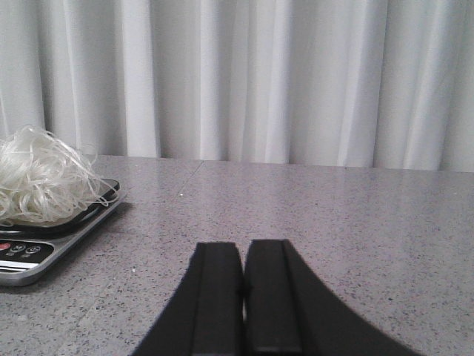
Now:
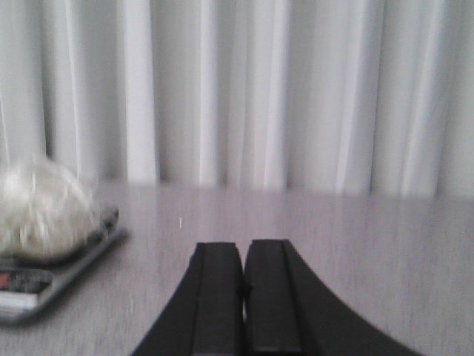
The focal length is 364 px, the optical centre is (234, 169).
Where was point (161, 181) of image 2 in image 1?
[162, 156]
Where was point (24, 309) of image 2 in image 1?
[25, 275]
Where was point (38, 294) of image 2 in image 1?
[39, 261]
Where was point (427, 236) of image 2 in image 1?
[430, 209]
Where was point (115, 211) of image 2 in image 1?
[116, 182]
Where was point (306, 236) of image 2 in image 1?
[308, 209]
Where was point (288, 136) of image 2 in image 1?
[290, 111]
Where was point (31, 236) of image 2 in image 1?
[30, 205]
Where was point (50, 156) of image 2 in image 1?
[50, 132]
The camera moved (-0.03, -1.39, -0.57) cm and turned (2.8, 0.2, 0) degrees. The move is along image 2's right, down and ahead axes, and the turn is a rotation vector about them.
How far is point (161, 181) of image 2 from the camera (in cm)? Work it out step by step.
In image 1: (162, 156)
Lens distortion: small
With the camera's turn undone = (162, 156) rotated by (-2.8, -0.2, 0) degrees = (161, 174)
Disparity in y = 174 - 181 = -7 px, too small to triangulate
Depth by eye ≈ 76.0 cm
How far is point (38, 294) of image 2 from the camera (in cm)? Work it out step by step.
In image 1: (39, 261)
Lens distortion: small
With the camera's turn undone = (39, 261) rotated by (-2.8, -0.2, 0) degrees = (35, 280)
Disparity in y = 280 - 294 = -14 px
Pixels from centre = 280 - 169 = 111 px
Depth = (focal length * move down - pixels from centre * move ahead) / disparity = (364 * (-1.39) - 111 * (-0.57)) / (-14) = (-505.96 - (-63.27)) / (-14) = -442.69 / (-14) = 31.6 cm
